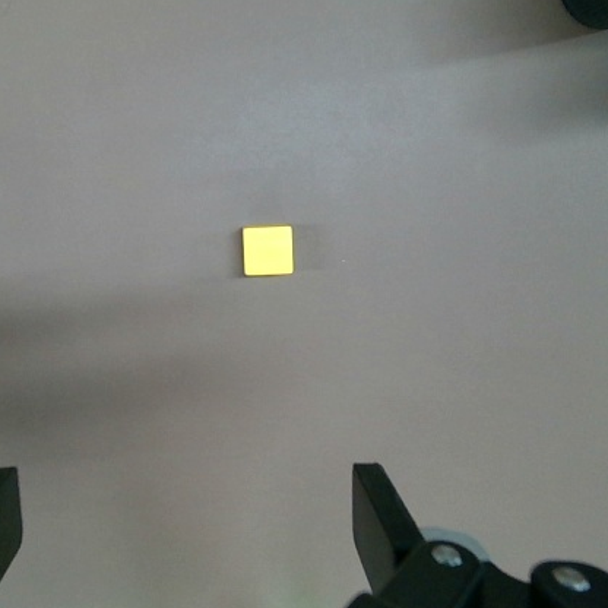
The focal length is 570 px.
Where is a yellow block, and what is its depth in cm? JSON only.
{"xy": [268, 244], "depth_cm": 60.2}
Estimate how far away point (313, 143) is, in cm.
61.9
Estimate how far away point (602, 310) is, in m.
0.637
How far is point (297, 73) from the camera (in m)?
0.611
